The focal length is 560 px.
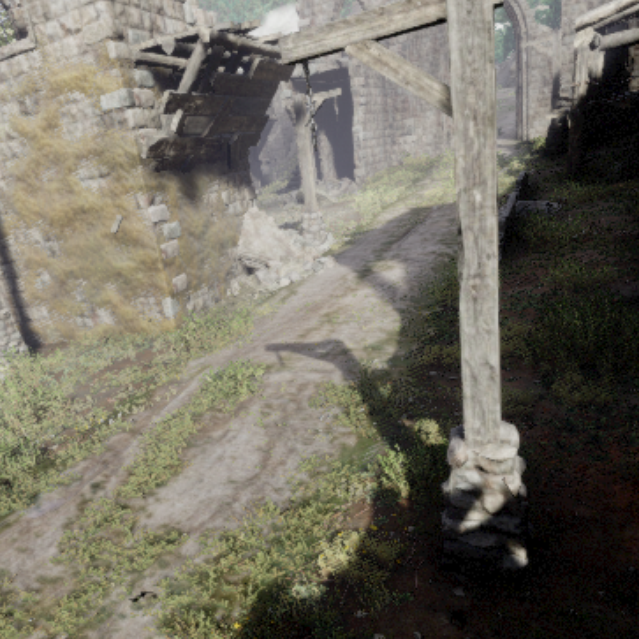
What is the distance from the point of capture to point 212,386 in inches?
375

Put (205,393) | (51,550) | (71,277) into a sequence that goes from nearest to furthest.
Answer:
(51,550) < (205,393) < (71,277)

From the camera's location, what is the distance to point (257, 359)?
1090 centimetres

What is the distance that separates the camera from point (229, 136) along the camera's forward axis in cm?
1545

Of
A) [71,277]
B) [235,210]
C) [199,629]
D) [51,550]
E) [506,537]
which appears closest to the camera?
[199,629]

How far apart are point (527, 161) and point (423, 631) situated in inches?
995

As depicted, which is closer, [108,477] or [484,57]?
[484,57]

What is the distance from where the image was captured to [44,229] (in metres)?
13.9

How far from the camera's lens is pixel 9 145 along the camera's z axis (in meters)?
13.5

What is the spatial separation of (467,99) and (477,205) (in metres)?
0.73

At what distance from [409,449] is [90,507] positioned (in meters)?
4.21

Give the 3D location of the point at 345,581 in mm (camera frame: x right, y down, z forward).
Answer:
(241, 2541, 5280)

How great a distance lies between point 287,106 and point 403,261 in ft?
57.1

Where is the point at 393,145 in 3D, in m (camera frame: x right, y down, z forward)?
(3.94, -9.76, 34.44)

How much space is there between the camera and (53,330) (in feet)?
48.6

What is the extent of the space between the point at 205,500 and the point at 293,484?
1.09 metres

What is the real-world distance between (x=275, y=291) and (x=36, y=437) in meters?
7.77

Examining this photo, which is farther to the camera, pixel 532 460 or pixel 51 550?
pixel 532 460

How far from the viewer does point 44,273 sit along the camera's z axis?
1434cm

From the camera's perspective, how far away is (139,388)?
1074cm

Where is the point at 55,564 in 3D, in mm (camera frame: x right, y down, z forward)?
(-2972, 2758, 5748)

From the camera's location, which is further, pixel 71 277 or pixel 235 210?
pixel 235 210

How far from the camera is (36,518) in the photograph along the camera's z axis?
21.7ft
